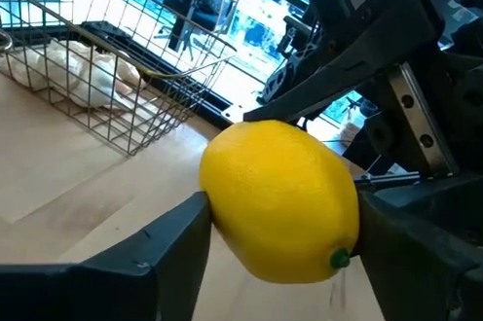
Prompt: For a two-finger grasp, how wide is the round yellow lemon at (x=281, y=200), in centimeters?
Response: It measures about 4.6 cm.

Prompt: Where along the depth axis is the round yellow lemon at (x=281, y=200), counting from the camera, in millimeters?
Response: The depth is 92 mm.

